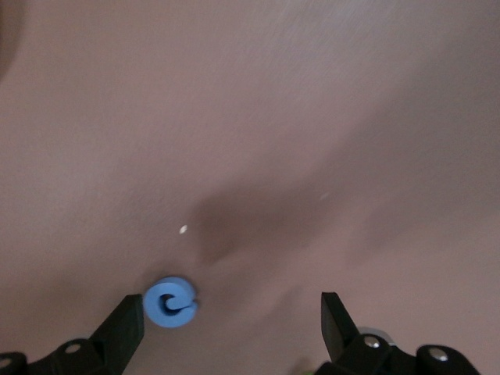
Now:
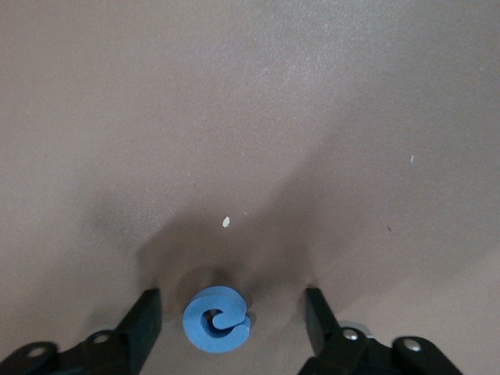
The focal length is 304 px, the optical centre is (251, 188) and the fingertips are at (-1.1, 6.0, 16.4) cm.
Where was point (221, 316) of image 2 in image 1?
[173, 300]
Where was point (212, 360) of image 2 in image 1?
[166, 332]
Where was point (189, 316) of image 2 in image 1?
[149, 298]
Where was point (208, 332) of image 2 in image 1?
[162, 311]
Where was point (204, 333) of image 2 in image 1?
[159, 311]
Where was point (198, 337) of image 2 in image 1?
[155, 314]
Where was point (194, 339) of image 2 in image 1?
[151, 315]
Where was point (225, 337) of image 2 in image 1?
[175, 316]
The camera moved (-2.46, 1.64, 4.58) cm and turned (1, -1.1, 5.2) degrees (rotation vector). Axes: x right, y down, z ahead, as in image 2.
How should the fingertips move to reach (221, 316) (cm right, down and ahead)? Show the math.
Match in image 1: (173, 300)
Lens distortion: small
Without the rotation = (173, 300) rotated by (-1, 1.1, -5.2) degrees = (189, 312)
Shift in x = 189 - 221 = -32 px
Pixels from centre = 189 - 251 = -62 px
Depth = (focal length * move right - pixels from centre * move ahead) / shift = (304 * (-2.46) - (-62) * 4.58) / (-32) = (-747.84 - (-283.96)) / (-32) = -463.88 / (-32) = 14.5 cm
Right of the camera = (x - centre x) * depth / focal length = (221 - 251) * 14.5 / 304 = -1.4 cm
Down from the camera = (y - centre y) * depth / focal length = (316 - 188) * 14.5 / 304 = 6.1 cm
Offset = (right, down, depth) - fingertips = (-1.4, 6.1, 14.5) - (-1.1, 6.0, 16.4) = (-0.3, 0.1, -1.9) cm
Is that point where the fingertips would close? yes
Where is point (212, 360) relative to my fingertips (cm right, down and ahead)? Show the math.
Match in image 1: (166, 332)
Lens distortion: small
Without the rotation = (166, 332) rotated by (-1, 1.1, -5.2) degrees = (185, 345)
Shift in x = 185 - 212 = -27 px
Pixels from centre = 185 - 251 = -66 px
Depth = (focal length * move right - pixels from centre * move ahead) / shift = (304 * (-2.46) - (-66) * 4.58) / (-27) = (-747.84 - (-302.28)) / (-27) = -445.56 / (-27) = 16.5 cm
Right of the camera = (x - centre x) * depth / focal length = (212 - 251) * 16.5 / 304 = -2.1 cm
Down from the camera = (y - centre y) * depth / focal length = (360 - 188) * 16.5 / 304 = 9.3 cm
Offset = (right, down, depth) - fingertips = (-2.1, 9.3, 16.5) - (-1.1, 6.0, 16.4) = (-1.0, 3.3, 0.1) cm
Is that point where the fingertips would close? no
